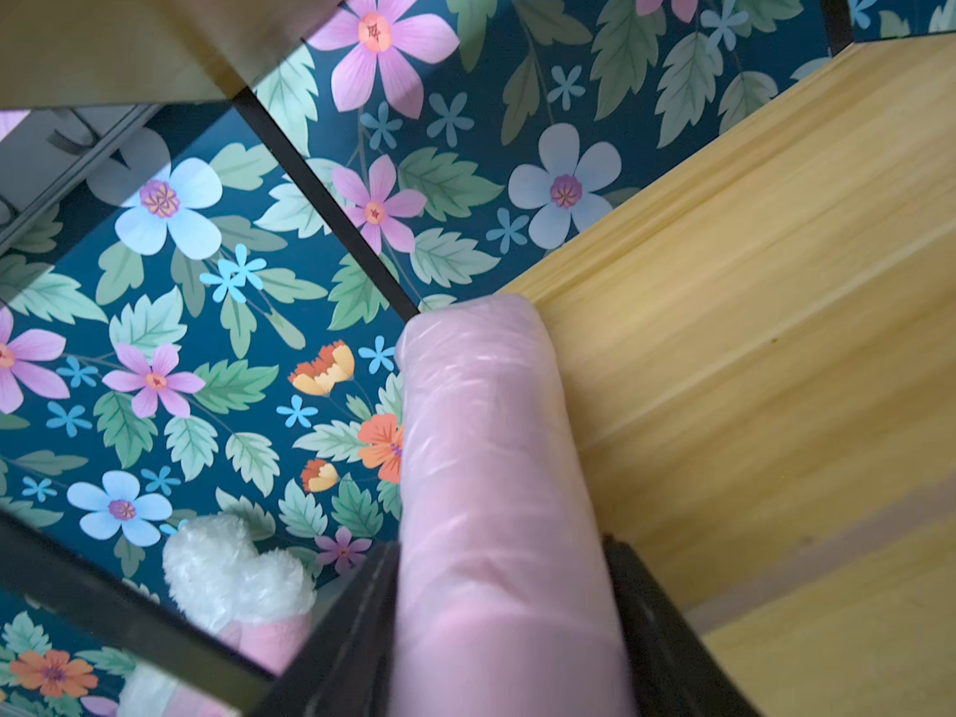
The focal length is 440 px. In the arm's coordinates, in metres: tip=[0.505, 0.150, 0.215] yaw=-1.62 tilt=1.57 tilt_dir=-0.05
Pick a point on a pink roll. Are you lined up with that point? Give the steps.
Pink roll: at (508, 645)
Spot straight below the gripper: (510, 569)
Gap right in the image ≈ 0.008 m
Gap up in the image ≈ -0.024 m
Image right, in the arm's axes = (cos(yaw), sin(yaw)) = (cos(-1.62), sin(-1.62)) = (-0.049, -0.999)
Image up, in the arm's axes = (-sin(yaw), cos(yaw)) = (0.999, -0.049)
Move = gap right * image right + gap up * image up = 0.008 * (-0.049, -0.999) + (-0.024) * (0.999, -0.049) = (-0.024, -0.007) m
New position = tip + move = (0.505, 0.150) + (-0.024, -0.007) = (0.481, 0.143) m
Distance to move = sqrt((-0.024)^2 + (-0.007)^2) = 0.025 m
Lined up (within 0.02 m)? 0.025 >= 0.02, so no
